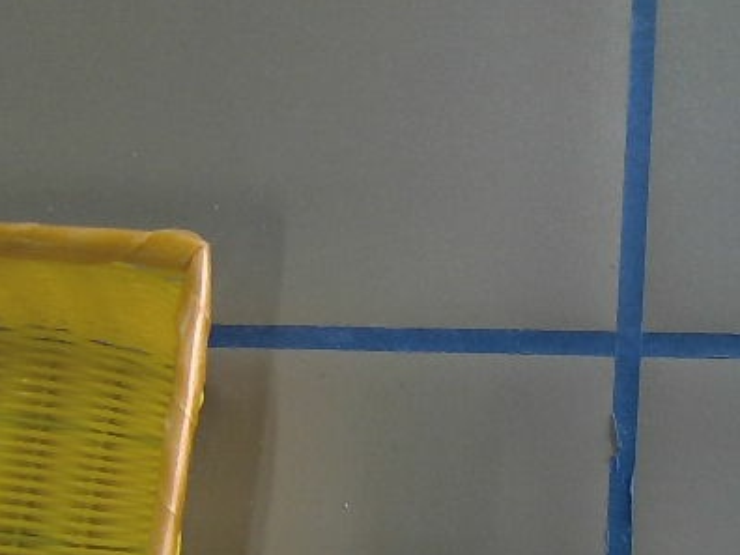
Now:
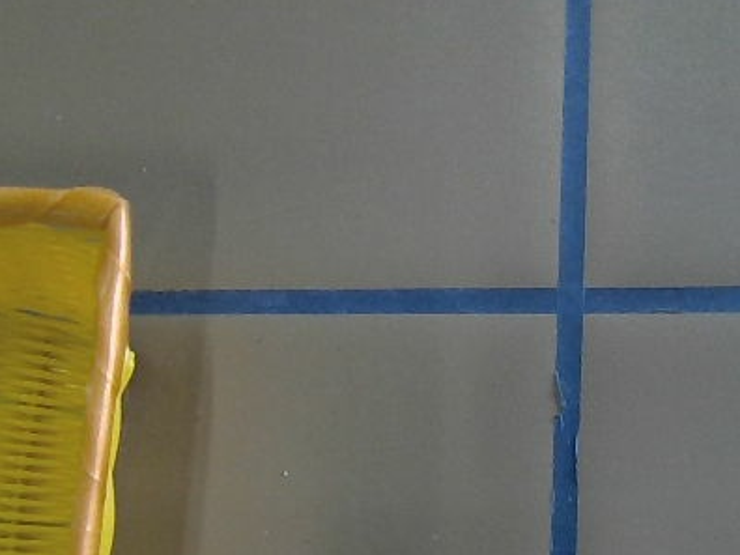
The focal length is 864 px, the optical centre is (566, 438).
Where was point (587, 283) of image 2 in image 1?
[646, 327]
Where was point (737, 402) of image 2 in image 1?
out of view
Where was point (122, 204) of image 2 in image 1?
[204, 247]
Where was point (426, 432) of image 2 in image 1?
[485, 469]
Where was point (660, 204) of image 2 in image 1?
[718, 252]
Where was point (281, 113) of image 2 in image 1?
[350, 155]
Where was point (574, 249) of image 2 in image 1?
[633, 294]
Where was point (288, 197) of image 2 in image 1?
[355, 236]
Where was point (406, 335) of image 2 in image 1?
[467, 374]
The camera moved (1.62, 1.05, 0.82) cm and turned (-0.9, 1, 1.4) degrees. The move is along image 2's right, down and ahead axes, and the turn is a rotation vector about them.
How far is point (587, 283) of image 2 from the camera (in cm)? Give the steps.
In image 1: (646, 327)
Lens distortion: small
With the camera's turn undone = (646, 327) rotated by (0.9, -1, -1.4) degrees = (628, 312)
Disparity in x = 628 - 587 = 41 px
Pixels from centre = 628 - 566 = 62 px
Depth = (focal length × move right - pixels from centre × move ahead) / disparity = (864 × 1.62 - 62 × 0.82) / 41 = (1399.68 - 50.84) / 41 = 1348.84 / 41 = 32.9 cm
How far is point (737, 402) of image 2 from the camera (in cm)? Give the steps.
In image 1: out of view, so can't triangulate
Estimated depth ≈ 32.9 cm
